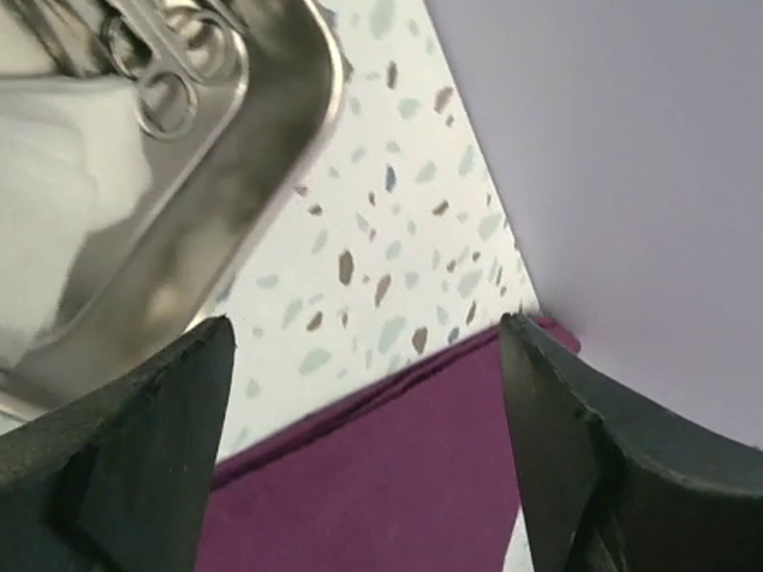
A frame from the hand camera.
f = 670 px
(1) from the fingertips, is the cloth near 372,512 under 20 cm away
Reply YES or NO.
Solution: NO.
